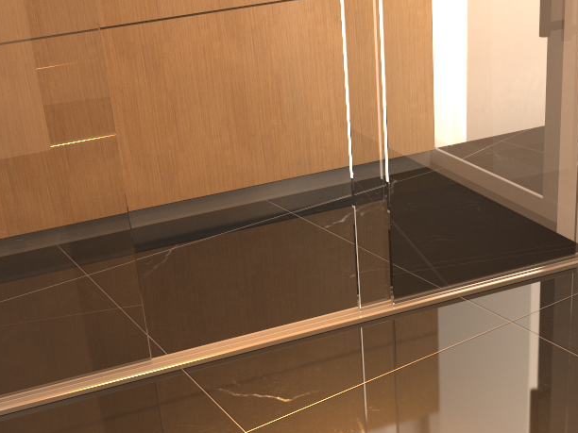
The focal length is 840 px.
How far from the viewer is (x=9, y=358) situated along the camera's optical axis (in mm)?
2493

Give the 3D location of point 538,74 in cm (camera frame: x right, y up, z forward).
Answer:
(82, 47, 283)

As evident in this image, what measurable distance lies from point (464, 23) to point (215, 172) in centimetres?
154

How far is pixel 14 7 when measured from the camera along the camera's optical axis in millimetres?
2182

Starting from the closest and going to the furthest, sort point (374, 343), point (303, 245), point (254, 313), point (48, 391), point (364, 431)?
1. point (364, 431)
2. point (48, 391)
3. point (374, 343)
4. point (254, 313)
5. point (303, 245)

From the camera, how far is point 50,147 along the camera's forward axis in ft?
7.67

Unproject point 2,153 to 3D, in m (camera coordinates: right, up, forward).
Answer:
(-0.80, 0.18, 2.29)

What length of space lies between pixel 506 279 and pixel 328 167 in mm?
1263

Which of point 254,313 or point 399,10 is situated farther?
point 254,313

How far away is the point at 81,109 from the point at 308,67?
5.64 ft

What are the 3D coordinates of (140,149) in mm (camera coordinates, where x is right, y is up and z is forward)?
(-663, 299, 3693)

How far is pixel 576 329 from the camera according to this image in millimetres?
2741

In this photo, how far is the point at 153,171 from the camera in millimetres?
3748

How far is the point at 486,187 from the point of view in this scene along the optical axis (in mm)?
2905

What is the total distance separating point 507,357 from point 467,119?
77 centimetres

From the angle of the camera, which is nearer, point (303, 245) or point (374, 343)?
point (374, 343)

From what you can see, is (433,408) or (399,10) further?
(399,10)

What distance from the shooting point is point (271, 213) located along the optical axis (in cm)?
389

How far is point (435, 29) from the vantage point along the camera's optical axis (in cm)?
264

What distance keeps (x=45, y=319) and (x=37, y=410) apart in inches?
11.1

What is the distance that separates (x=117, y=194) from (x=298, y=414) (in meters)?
0.83

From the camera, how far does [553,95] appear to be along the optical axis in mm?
2886

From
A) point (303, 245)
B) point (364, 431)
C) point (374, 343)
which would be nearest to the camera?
point (364, 431)
